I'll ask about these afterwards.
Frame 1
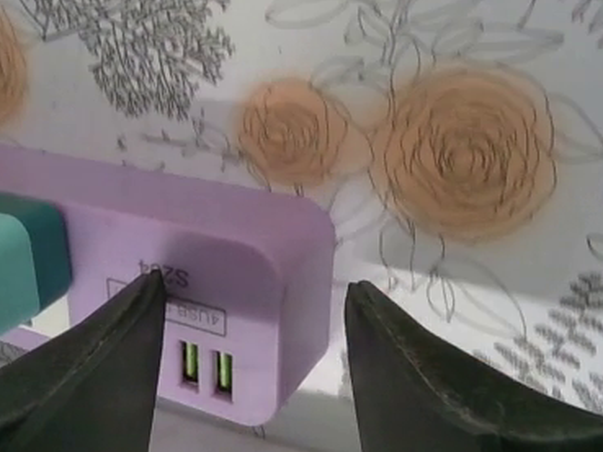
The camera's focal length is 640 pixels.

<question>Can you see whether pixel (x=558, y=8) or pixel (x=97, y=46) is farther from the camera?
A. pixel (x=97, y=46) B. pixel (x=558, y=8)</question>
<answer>A</answer>
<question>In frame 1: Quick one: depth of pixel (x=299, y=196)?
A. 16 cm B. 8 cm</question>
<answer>A</answer>
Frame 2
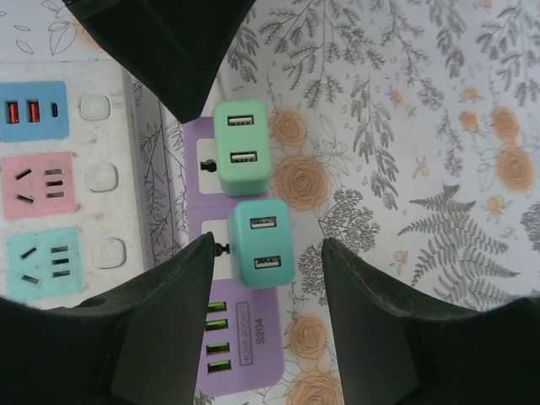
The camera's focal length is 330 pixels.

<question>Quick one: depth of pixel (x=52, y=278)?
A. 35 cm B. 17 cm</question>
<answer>B</answer>
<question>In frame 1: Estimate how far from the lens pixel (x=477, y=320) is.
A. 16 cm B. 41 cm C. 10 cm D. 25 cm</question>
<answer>A</answer>
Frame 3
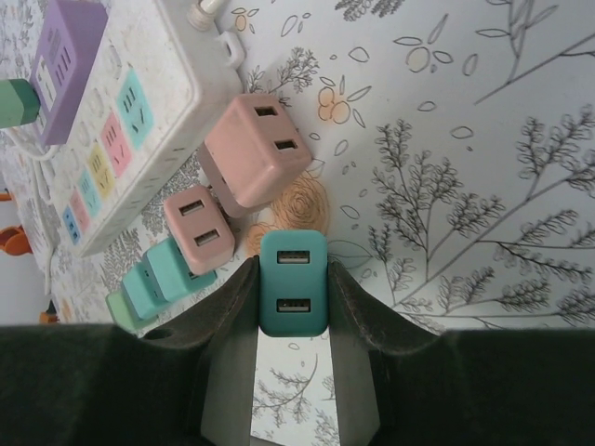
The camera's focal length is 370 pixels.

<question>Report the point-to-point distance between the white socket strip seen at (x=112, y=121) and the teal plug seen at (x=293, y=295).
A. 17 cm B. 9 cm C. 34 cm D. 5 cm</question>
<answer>A</answer>
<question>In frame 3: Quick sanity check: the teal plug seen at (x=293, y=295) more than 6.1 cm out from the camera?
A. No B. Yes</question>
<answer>B</answer>
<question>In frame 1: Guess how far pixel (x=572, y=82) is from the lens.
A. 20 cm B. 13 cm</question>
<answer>B</answer>
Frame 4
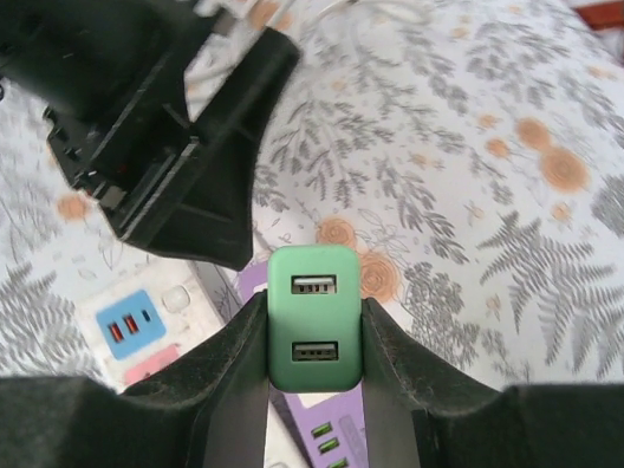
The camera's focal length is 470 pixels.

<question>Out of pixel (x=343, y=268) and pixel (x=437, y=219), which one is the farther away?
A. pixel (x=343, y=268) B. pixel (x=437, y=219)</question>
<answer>B</answer>
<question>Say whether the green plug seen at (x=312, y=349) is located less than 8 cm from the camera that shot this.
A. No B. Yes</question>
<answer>A</answer>
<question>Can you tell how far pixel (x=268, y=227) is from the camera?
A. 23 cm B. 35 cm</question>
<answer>B</answer>
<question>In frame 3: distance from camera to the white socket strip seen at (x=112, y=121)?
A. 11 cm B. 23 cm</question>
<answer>B</answer>
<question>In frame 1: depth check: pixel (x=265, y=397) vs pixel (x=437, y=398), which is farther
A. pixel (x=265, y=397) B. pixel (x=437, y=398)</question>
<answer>A</answer>
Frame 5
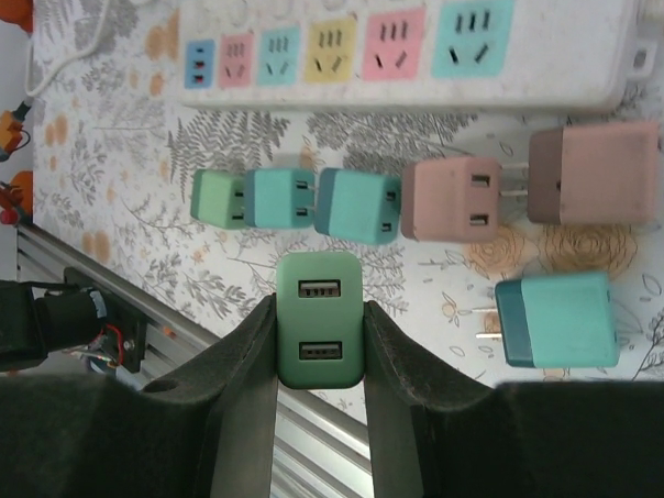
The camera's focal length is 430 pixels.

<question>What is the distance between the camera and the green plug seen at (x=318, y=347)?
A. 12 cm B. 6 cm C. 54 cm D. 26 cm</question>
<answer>A</answer>
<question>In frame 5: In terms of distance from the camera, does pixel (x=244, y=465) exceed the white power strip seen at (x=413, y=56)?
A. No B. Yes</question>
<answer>A</answer>
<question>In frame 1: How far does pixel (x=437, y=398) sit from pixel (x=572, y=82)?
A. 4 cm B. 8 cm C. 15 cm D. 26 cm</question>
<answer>B</answer>
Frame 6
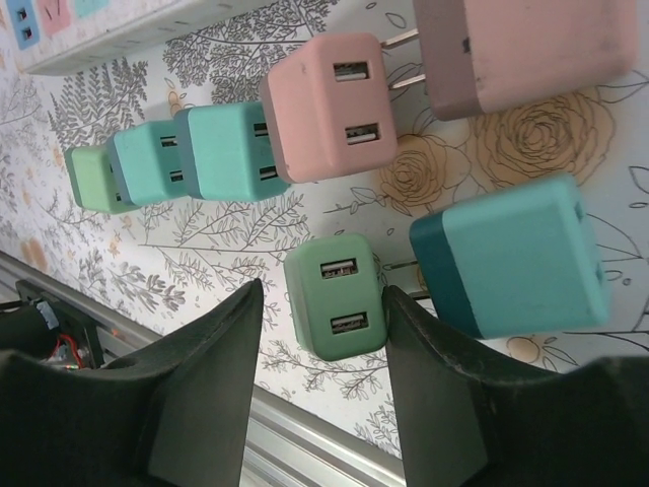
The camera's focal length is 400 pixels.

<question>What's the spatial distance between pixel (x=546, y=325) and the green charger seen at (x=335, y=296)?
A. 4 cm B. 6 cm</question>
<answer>B</answer>
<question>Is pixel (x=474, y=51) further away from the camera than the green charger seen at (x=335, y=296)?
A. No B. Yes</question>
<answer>A</answer>
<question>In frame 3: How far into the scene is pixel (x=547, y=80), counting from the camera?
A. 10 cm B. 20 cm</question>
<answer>A</answer>
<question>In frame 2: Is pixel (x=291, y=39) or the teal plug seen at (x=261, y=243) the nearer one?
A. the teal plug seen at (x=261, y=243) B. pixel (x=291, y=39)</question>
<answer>A</answer>
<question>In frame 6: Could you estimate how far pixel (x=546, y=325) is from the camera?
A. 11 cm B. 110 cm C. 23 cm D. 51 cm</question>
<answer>A</answer>
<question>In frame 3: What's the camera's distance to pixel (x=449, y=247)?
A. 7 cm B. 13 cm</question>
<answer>B</answer>
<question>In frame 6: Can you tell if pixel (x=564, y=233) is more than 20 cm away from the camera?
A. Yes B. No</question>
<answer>B</answer>
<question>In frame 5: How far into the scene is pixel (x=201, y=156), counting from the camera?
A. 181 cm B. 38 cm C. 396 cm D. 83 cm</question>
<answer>B</answer>
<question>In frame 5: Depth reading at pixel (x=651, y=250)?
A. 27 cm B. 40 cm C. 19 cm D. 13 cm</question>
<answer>C</answer>
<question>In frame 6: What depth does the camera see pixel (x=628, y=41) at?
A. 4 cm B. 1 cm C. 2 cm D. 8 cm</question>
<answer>D</answer>
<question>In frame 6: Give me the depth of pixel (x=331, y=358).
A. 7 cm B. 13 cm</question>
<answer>B</answer>
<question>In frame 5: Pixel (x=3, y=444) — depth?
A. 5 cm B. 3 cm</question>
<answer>B</answer>
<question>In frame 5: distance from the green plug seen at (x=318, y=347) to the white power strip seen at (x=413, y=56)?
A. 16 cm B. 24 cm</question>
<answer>A</answer>
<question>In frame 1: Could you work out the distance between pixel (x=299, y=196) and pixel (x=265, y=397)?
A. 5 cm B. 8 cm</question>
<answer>A</answer>
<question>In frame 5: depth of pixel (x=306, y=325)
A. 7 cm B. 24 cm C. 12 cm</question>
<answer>C</answer>
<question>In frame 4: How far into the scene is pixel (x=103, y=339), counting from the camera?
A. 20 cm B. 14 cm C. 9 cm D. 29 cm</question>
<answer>D</answer>
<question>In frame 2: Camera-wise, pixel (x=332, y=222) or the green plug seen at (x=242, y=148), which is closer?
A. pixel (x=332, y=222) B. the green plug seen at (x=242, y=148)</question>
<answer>B</answer>
